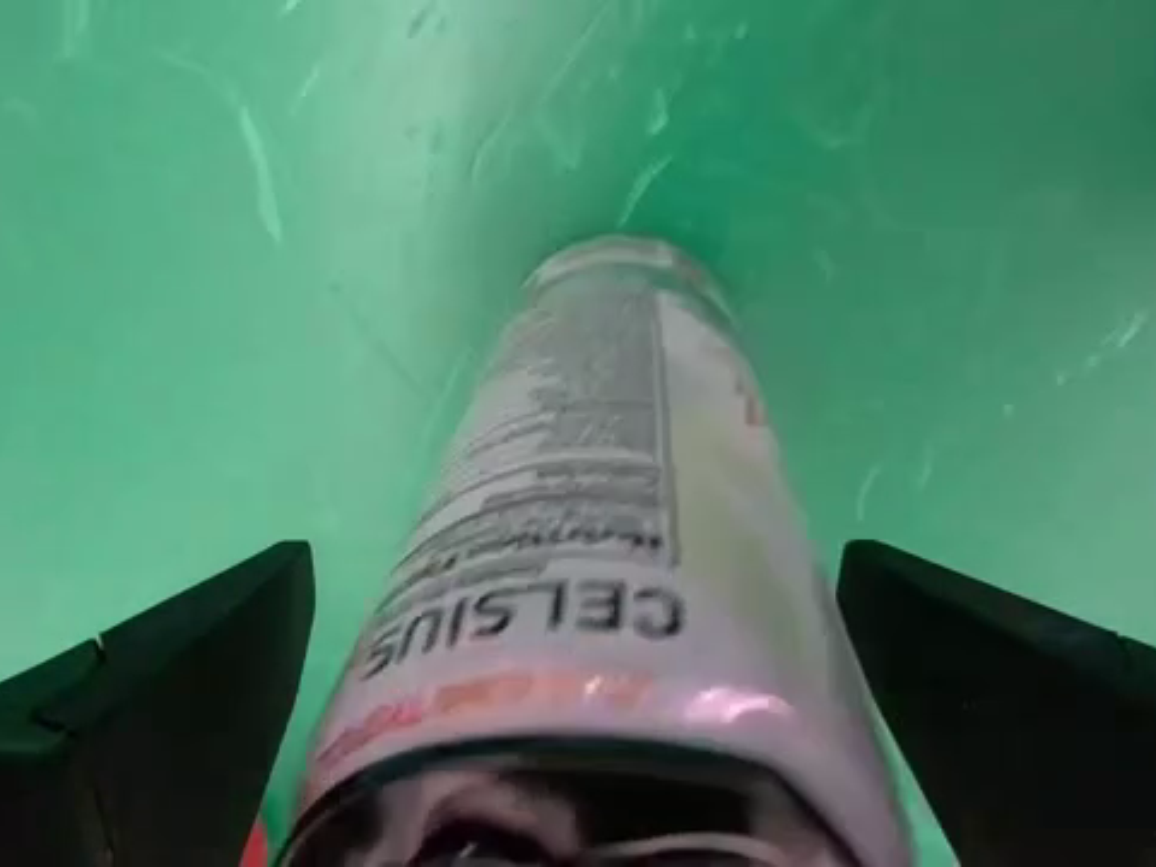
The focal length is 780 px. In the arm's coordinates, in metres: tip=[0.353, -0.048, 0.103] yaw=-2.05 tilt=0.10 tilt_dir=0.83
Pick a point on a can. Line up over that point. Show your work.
Can: pixel (581, 726)
Where the gripper would land: (578, 577)
Offset right in the image ~ 0.001 m
Offset up in the image ~ 0.009 m (measured parallel to the ground, though from here the point appears below the landing spot)
Image right, in the arm's axes = (cos(yaw), sin(yaw)) = (cos(-2.05), sin(-2.05)) = (-0.461, -0.887)
Image up, in the arm's axes = (-sin(yaw), cos(yaw)) = (0.887, -0.461)
Move = offset right * image right + offset up * image up = 0.001 * (-0.461, -0.887) + 0.009 * (0.887, -0.461) = (0.008, -0.005) m
Goal = tip + move = (0.353, -0.048) + (0.008, -0.005) = (0.361, -0.053) m
Distance to move = sqrt(0.008**2 + (-0.005)**2) = 0.009 m
Lined up before the move (within 0.02 m)? 0.009 < 0.02, so yes
